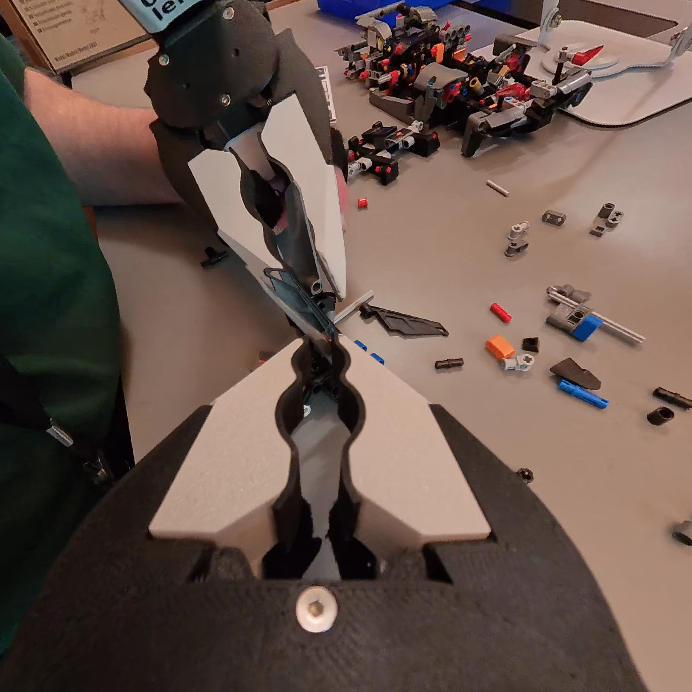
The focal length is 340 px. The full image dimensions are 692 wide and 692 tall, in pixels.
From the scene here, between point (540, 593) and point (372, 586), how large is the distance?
0.090ft

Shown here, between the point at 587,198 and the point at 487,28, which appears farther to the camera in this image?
the point at 487,28

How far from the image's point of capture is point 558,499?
17.0 centimetres

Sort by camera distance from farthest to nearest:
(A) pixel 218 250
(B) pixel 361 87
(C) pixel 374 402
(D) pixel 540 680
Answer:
(B) pixel 361 87, (A) pixel 218 250, (C) pixel 374 402, (D) pixel 540 680

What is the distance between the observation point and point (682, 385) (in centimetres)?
20.1

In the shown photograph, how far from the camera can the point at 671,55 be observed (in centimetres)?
38.9

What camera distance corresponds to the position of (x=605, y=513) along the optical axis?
0.165 m

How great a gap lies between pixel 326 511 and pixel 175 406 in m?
0.118

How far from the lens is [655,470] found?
175 millimetres

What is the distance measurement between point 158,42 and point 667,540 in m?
0.346

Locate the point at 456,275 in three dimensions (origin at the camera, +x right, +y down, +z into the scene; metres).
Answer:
(0.078, -0.048, 0.261)

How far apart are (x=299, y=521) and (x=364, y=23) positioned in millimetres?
515

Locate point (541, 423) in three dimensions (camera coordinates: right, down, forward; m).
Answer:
(0.105, 0.044, 0.192)

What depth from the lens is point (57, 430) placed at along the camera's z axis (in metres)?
0.173

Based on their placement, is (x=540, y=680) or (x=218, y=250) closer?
(x=540, y=680)

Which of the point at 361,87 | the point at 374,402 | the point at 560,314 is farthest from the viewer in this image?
the point at 361,87

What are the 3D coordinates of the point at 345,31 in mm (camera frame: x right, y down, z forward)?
(-6, -473, 568)

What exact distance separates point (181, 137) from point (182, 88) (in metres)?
0.023

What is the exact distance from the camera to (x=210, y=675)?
0.038 m

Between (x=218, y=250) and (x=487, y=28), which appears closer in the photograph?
(x=218, y=250)

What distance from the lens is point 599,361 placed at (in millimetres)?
212

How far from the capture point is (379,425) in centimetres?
8.7

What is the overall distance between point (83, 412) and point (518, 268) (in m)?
0.300
